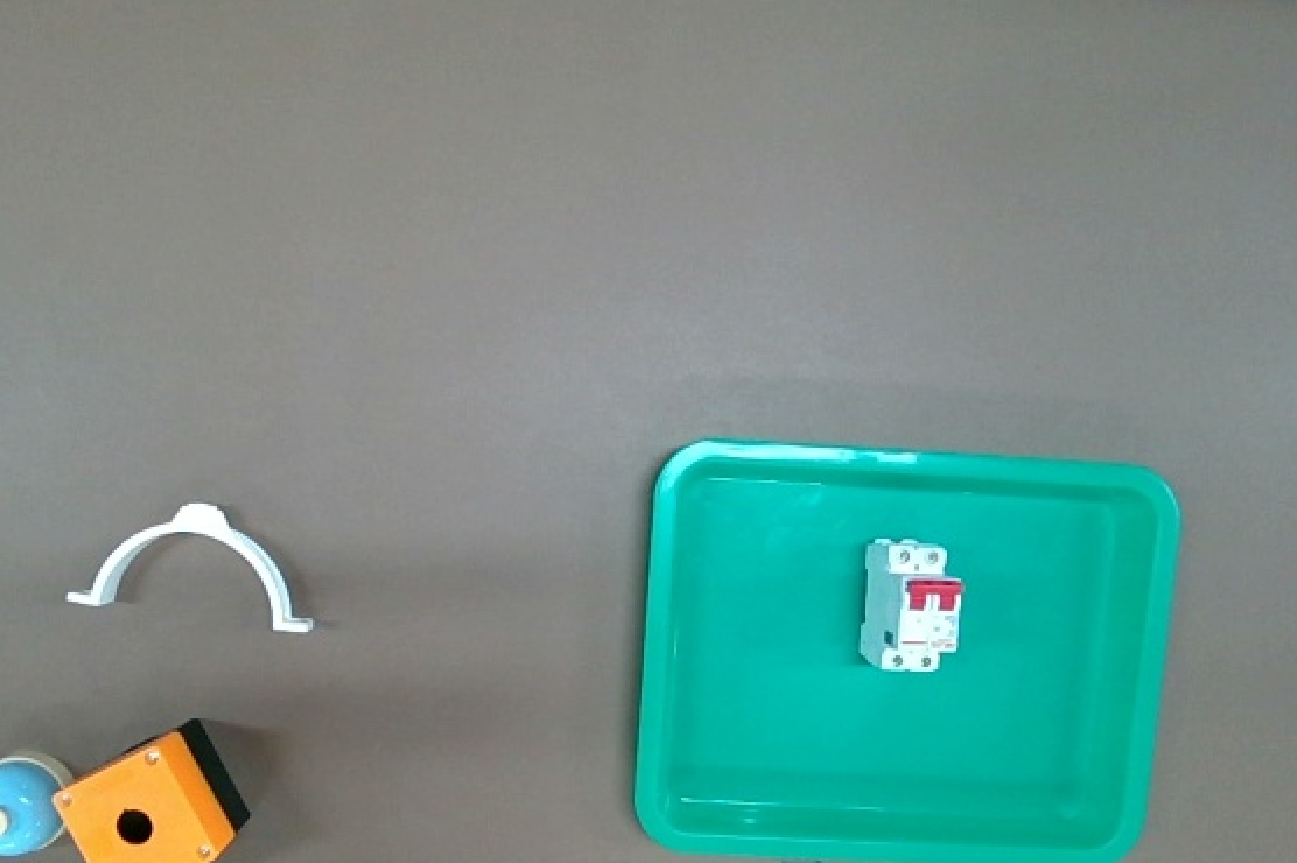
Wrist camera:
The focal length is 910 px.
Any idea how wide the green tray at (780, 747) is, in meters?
~0.326 m

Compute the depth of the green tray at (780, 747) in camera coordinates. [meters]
~0.594 m

